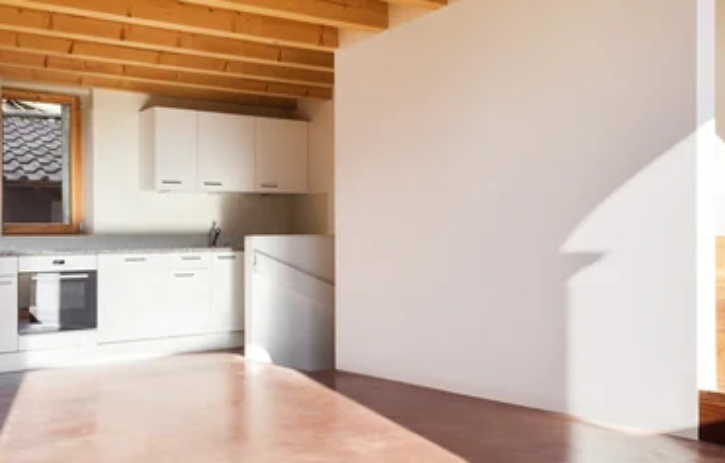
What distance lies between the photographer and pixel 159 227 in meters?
7.73

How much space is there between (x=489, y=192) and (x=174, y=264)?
3.21 m

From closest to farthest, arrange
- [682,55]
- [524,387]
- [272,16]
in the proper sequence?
1. [682,55]
2. [524,387]
3. [272,16]

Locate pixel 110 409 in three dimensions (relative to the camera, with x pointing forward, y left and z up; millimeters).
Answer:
(4727, 1463, -1032)

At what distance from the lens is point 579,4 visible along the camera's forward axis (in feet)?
14.6

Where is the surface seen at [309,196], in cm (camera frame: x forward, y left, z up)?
(844, 54, 36)

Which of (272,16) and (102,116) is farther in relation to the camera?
(102,116)

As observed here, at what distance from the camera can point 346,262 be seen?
6152 millimetres

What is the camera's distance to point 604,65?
14.1 feet

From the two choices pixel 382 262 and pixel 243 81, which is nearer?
pixel 382 262

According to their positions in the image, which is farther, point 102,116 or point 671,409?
point 102,116

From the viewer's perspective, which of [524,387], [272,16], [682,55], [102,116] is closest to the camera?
[682,55]

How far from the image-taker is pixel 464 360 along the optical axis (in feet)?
16.7

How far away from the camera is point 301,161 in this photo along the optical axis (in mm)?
8237

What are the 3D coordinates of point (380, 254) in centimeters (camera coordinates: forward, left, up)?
(581, -12, -17)

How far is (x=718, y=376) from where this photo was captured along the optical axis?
3.97m

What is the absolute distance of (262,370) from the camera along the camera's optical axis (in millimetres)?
6137

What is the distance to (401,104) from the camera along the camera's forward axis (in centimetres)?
565

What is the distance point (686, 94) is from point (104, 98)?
5.20 meters

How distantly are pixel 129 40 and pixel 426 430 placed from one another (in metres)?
3.51

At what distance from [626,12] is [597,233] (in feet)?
3.64

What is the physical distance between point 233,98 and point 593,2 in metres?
4.54

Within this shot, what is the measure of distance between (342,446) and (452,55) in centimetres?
262
